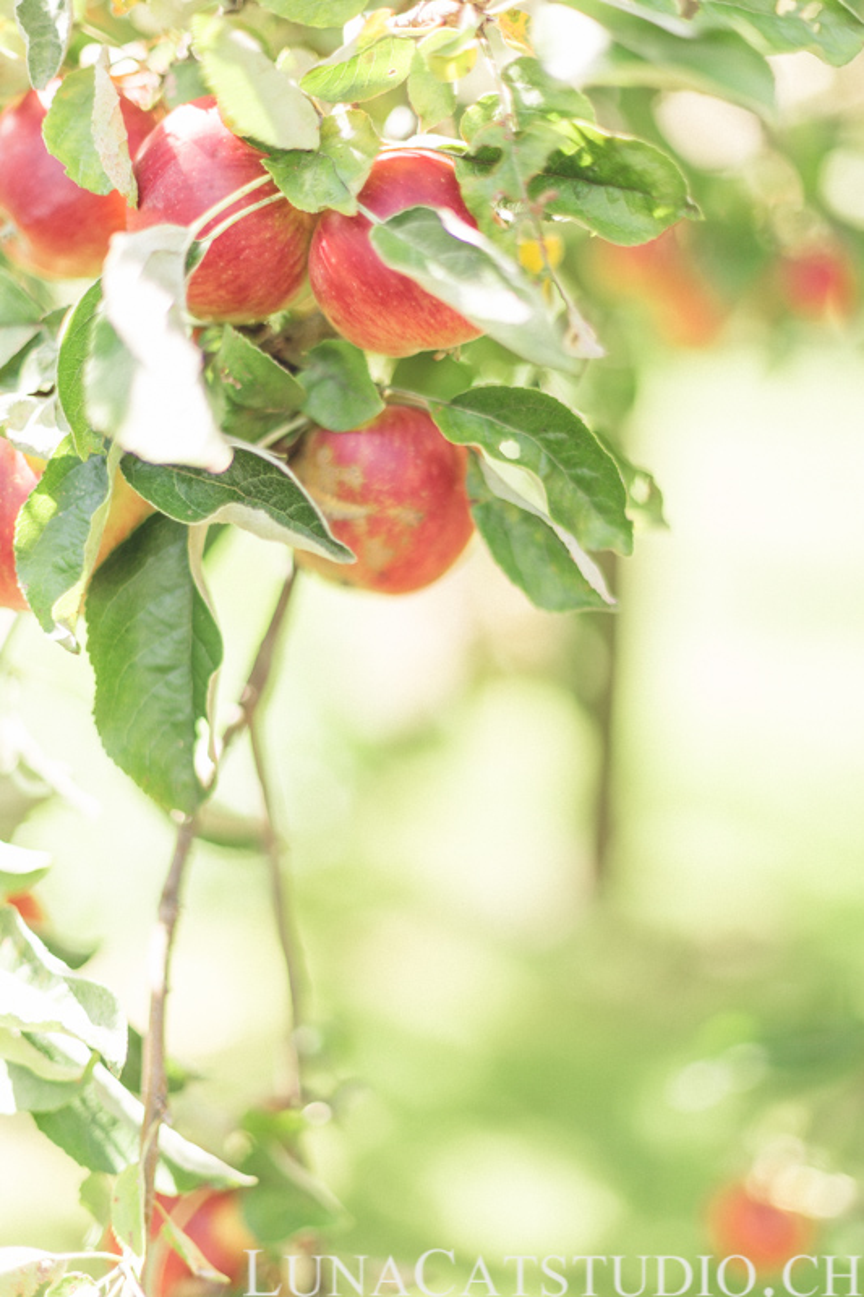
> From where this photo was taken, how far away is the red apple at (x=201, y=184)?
57.3 cm from the camera.
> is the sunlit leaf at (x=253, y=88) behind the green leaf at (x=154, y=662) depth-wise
nope
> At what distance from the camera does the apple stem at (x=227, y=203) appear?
It's 56.0 cm away.
